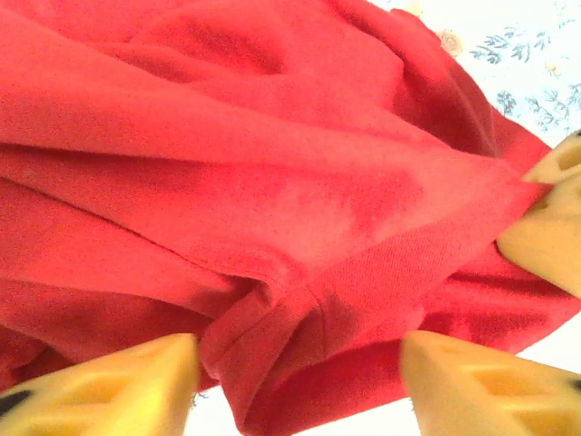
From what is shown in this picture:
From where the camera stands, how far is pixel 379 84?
6.04 inches

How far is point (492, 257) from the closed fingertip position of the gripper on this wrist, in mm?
70

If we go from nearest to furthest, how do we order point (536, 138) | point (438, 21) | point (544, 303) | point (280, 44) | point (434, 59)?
point (544, 303)
point (280, 44)
point (434, 59)
point (536, 138)
point (438, 21)

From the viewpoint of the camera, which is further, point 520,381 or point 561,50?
point 561,50

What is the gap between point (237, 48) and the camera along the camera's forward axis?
0.479 feet

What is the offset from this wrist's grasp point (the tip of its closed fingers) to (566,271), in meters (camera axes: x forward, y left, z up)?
(0.000, -0.072, 0.020)

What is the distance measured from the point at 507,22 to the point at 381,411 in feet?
1.094

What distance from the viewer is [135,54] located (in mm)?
147

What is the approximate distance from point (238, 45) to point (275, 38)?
16mm

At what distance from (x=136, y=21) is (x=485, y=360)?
19.4cm

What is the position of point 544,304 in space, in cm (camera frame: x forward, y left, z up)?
(11.8, -8.5, -2.9)

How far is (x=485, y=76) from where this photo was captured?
0.279m

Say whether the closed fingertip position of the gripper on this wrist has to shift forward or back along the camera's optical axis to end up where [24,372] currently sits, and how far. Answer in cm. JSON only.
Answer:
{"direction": "forward", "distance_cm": 3.8}

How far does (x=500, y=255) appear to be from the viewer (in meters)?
0.116

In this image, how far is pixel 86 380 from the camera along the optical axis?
0.070 m

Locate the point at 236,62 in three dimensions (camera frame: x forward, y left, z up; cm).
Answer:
(14.7, 2.4, 6.5)

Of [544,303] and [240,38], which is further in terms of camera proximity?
[240,38]

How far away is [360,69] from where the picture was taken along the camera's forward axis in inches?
5.92

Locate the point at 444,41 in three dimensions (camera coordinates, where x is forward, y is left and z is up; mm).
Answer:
(279, -120, 141)

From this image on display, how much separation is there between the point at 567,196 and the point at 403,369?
0.064 m

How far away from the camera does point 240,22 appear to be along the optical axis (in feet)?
0.472

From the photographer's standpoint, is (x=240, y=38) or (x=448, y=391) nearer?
(x=448, y=391)

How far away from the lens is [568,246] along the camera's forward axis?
0.089m

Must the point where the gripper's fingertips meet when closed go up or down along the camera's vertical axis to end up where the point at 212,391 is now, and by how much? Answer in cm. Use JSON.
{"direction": "down", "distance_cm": 4.5}

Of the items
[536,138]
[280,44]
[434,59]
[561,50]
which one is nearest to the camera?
[280,44]

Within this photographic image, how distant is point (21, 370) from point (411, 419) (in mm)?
177

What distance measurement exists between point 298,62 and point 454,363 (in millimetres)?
121
